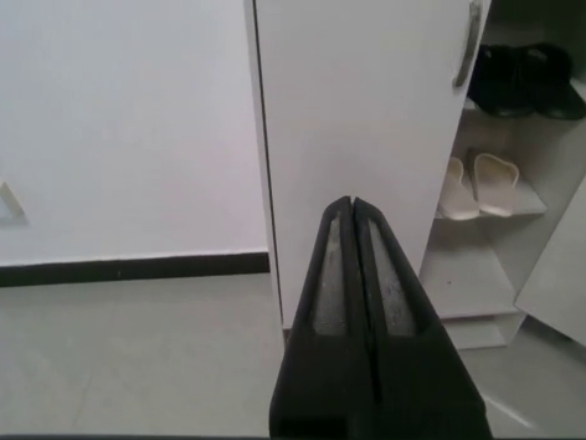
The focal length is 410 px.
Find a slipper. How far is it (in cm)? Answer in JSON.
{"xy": [495, 173], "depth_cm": 68.8}
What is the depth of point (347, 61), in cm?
39.6
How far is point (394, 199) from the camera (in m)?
0.521
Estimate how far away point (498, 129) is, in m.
0.745
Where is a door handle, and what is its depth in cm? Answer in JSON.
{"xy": [471, 35], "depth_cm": 39.0}
